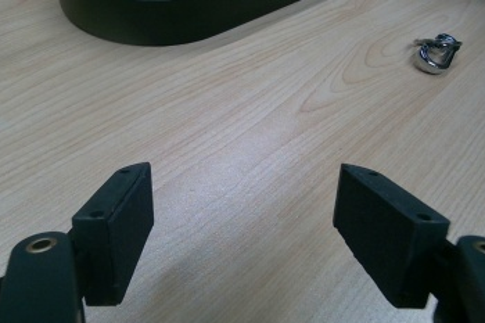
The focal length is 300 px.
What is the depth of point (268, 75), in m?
0.20
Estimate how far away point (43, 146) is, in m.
0.15
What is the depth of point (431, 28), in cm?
24.8
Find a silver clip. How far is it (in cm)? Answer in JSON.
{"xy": [433, 58], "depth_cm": 21.3}
